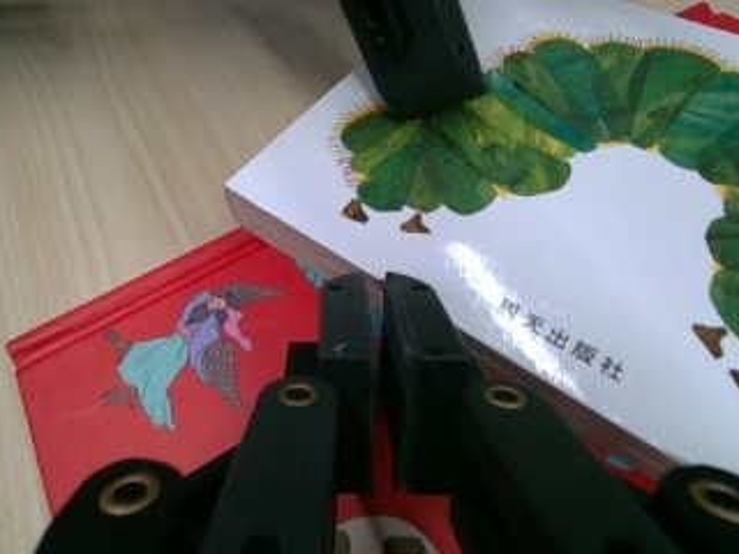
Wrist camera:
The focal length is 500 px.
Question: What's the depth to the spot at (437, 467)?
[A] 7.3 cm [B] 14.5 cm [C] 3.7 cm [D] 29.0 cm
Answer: [A] 7.3 cm

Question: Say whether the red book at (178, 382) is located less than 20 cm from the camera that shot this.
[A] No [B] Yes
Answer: [B] Yes

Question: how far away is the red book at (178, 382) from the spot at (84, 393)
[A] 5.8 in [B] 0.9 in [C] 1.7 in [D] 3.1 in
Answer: [B] 0.9 in

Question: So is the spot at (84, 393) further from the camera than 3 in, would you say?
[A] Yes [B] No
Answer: [A] Yes

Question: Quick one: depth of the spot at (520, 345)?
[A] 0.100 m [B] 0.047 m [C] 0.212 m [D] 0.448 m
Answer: [A] 0.100 m

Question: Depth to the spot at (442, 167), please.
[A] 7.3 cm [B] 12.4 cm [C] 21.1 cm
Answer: [B] 12.4 cm

